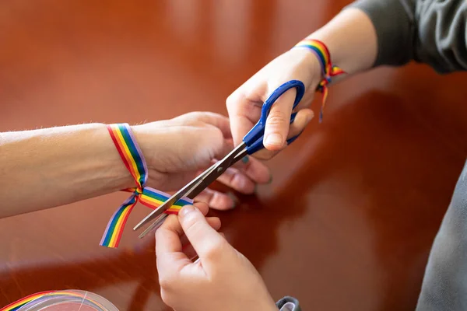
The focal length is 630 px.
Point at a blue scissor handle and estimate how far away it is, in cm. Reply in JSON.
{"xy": [261, 124], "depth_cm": 48.7}
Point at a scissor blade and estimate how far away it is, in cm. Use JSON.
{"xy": [173, 198], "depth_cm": 46.6}
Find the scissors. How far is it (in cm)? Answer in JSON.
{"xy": [228, 159], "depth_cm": 48.0}
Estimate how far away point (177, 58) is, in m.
0.637
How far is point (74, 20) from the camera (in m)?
0.669
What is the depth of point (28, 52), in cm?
63.0
